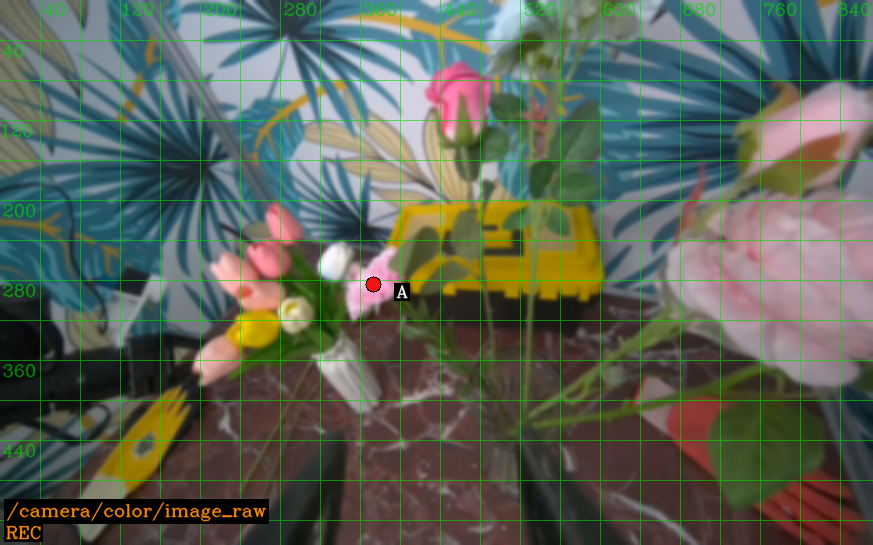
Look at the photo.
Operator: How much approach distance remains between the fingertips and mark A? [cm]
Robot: About 15.1 cm
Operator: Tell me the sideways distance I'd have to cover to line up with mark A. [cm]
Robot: 4.6 cm left
